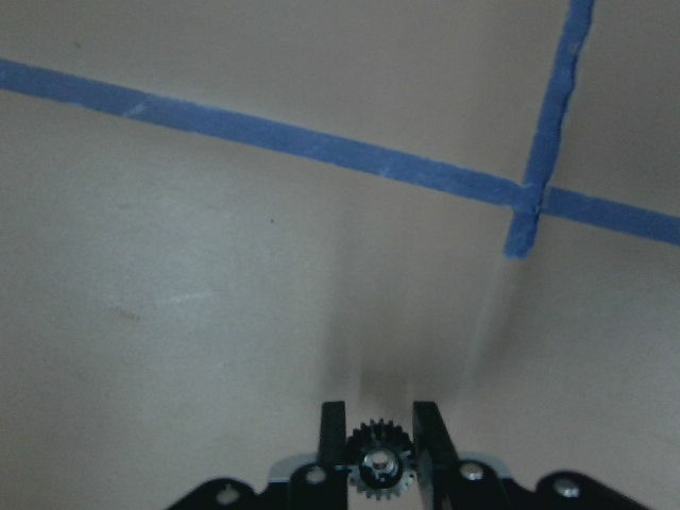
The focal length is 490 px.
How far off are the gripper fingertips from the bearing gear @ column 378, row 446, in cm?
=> 1.3 cm
